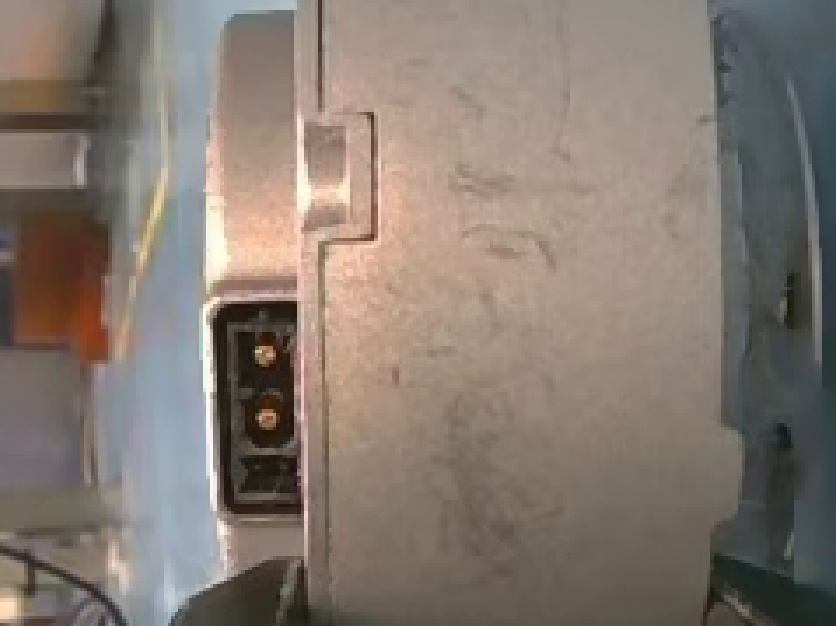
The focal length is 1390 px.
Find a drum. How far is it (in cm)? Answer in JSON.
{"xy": [501, 309], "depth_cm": 8.5}
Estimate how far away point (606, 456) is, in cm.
8.5
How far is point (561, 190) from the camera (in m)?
0.085
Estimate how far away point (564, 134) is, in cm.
8.5
